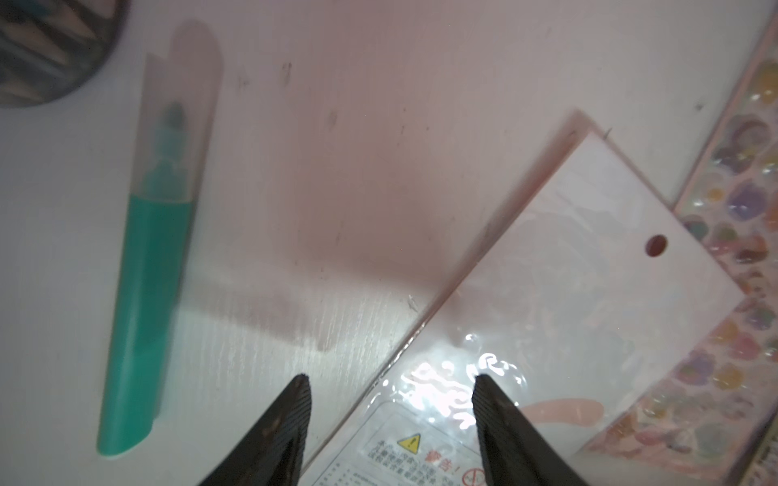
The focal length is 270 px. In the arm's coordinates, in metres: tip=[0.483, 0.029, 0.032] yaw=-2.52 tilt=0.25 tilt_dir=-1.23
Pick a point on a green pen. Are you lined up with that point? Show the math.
Green pen: pixel (143, 295)
Spot straight below the gripper: (386, 358)
Error right in the image ~ -0.081 m
Error up in the image ~ 0.033 m
Image right, in the arm's axes = (cos(yaw), sin(yaw)) = (cos(-2.52), sin(-2.52)) = (-0.813, -0.582)
Image up, in the arm's axes = (-sin(yaw), cos(yaw)) = (0.582, -0.813)
Move = error right * image right + error up * image up = -0.081 * (-0.813, -0.582) + 0.033 * (0.582, -0.813) = (0.085, 0.020) m
Target = tip + move = (0.483, 0.029) + (0.085, 0.020) = (0.568, 0.049) m
Distance to move = sqrt(0.085**2 + 0.020**2) = 0.087 m
Lined up (within 0.02 m)? 0.087 >= 0.02, so no
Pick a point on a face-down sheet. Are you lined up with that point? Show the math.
Face-down sheet: pixel (569, 273)
Spot straight below the gripper: (386, 358)
Error right in the image ~ 0.071 m
Error up in the image ~ 0.034 m
Image right, in the arm's axes = (cos(yaw), sin(yaw)) = (cos(-2.52), sin(-2.52)) = (-0.813, -0.582)
Image up, in the arm's axes = (-sin(yaw), cos(yaw)) = (0.582, -0.813)
Move = error right * image right + error up * image up = 0.071 * (-0.813, -0.582) + 0.034 * (0.582, -0.813) = (-0.038, -0.069) m
Target = tip + move = (0.483, 0.029) + (-0.038, -0.069) = (0.445, -0.040) m
Distance to move = sqrt((-0.038)**2 + (-0.069)**2) = 0.079 m
Lined up (within 0.02 m)? 0.079 >= 0.02, so no
